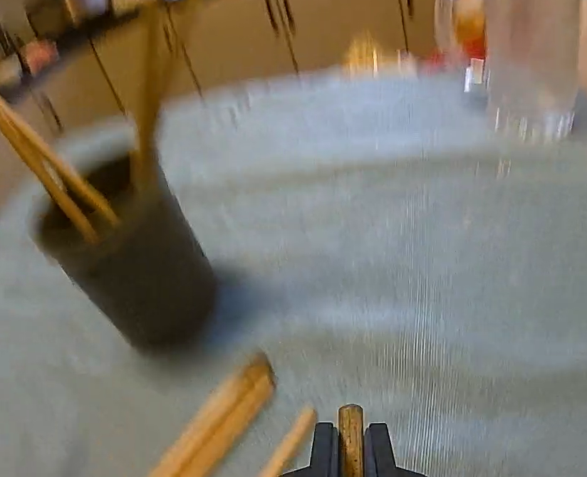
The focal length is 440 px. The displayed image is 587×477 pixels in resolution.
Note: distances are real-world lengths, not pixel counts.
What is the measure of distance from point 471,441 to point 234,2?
4.678ft

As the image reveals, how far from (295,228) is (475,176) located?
0.136 metres

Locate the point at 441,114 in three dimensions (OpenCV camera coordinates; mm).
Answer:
(130, -117, 373)

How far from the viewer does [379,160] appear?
0.338 metres

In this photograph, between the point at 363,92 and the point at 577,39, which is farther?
the point at 363,92

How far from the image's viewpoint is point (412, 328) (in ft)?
0.727

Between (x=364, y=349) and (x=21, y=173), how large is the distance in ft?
4.304

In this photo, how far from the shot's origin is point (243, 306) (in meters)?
0.265

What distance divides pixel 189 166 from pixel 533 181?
304mm

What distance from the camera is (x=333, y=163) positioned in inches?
13.79

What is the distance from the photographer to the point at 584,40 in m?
0.568

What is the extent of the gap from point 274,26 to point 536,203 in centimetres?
126.1

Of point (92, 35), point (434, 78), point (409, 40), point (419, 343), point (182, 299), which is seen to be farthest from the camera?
point (92, 35)

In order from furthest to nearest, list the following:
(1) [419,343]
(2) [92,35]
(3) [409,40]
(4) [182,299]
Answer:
1. (2) [92,35]
2. (3) [409,40]
3. (4) [182,299]
4. (1) [419,343]

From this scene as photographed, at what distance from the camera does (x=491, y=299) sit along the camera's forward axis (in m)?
0.221

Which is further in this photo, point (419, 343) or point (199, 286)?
point (199, 286)

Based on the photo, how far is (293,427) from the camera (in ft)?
0.651

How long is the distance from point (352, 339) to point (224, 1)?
1362 mm

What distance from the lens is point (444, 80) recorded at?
0.427 meters

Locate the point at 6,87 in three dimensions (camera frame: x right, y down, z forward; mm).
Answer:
(-1015, -580, 1239)

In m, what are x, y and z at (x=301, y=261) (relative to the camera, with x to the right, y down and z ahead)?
(0.005, 0.015, 0.279)

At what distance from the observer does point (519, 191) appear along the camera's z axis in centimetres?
27.7

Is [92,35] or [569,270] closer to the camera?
[569,270]
